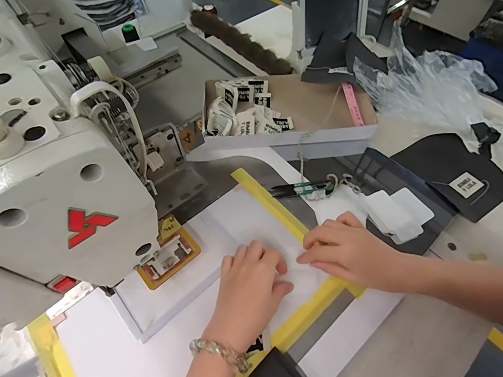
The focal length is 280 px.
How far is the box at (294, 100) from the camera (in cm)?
54.0
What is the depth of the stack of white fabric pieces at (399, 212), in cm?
43.5
